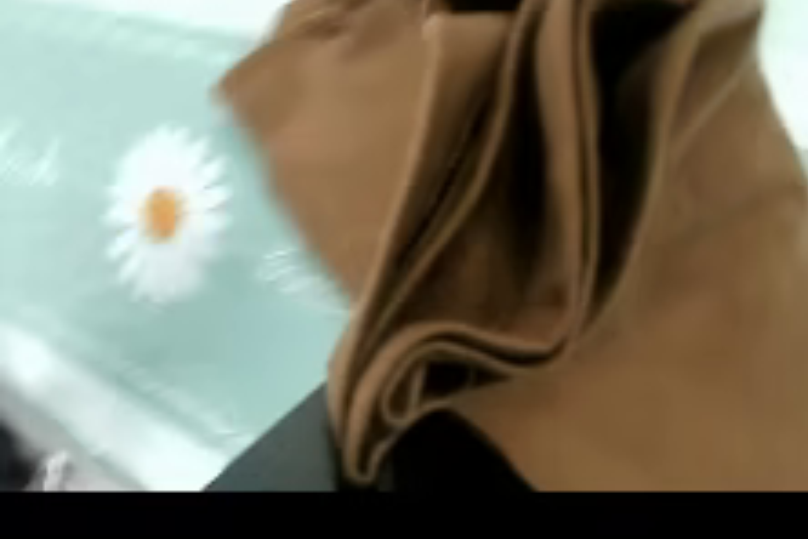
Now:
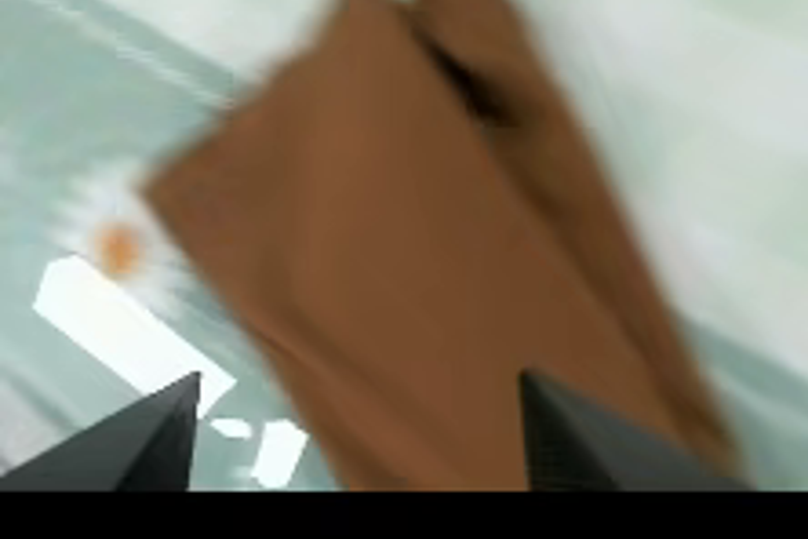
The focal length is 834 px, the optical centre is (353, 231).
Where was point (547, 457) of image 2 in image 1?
on the gripper
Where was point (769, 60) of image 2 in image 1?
out of view
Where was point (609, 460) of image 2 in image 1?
on the gripper
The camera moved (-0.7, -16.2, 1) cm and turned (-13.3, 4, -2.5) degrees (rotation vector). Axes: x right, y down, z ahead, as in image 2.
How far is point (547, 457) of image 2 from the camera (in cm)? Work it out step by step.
Match in image 1: it moves with the camera, so can't triangulate
Depth ~ 17.6 cm
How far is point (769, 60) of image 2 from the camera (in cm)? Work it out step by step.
Match in image 1: out of view, so can't triangulate
Depth ~ 31.5 cm
